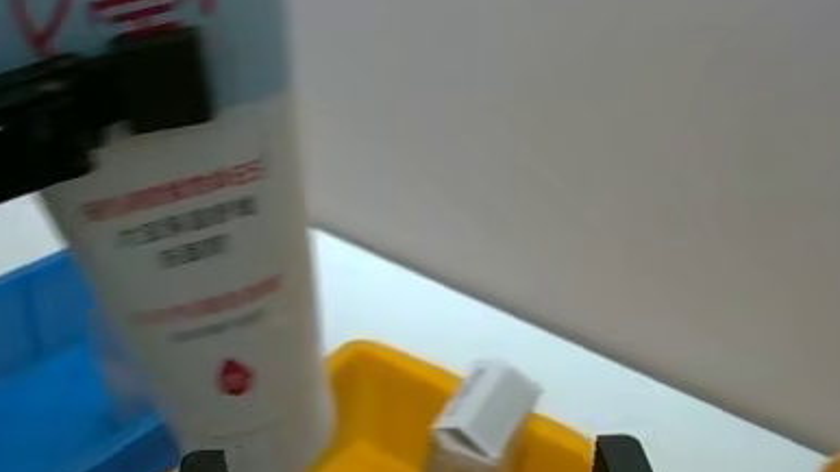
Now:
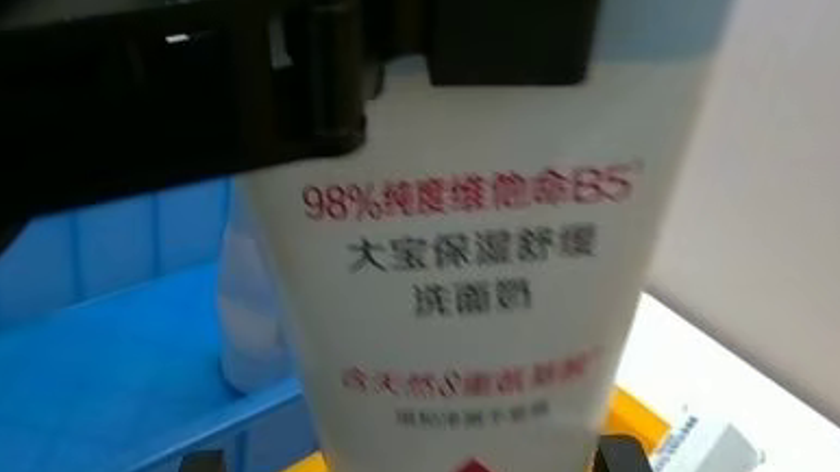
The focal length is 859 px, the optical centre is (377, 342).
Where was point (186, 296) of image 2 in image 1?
[68, 367]
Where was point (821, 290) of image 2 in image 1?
[596, 262]
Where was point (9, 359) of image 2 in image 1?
out of view
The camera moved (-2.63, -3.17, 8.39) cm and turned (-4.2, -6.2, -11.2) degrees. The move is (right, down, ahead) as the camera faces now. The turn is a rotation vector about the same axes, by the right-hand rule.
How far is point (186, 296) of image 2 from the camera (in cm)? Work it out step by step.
In image 1: (68, 367)
Lens distortion: small
Corrected for the turn = (68, 367) rotated by (4.2, 6.2, 11.2) degrees = (175, 255)
Parallax in y = 255 − 296 = -41 px
Pixels from centre = 255 − 342 = -87 px
Depth = (focal length × move down − pixels from centre × move ahead) / parallax = (859 × (-3.17) − (-87) × 8.39) / (-41) = (-2723.03 − (-729.93)) / (-41) = -1993.1 / (-41) = 48.6 cm
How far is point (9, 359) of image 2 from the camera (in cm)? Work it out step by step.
In image 1: out of view, so can't triangulate
Depth ≈ 42.8 cm
